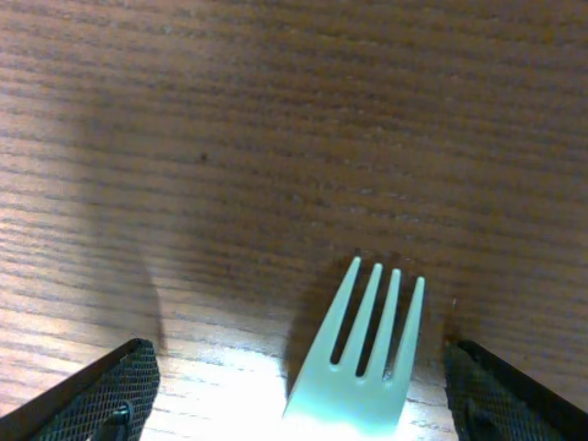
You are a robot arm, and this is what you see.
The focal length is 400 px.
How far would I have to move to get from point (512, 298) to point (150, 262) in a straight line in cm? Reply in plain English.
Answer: Point (512, 298) and point (150, 262) are 8.6 centimetres apart.
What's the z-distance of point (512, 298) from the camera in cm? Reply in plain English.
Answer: From the lens, point (512, 298) is about 9.1 centimetres away.
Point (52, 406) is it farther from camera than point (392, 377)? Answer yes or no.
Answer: no
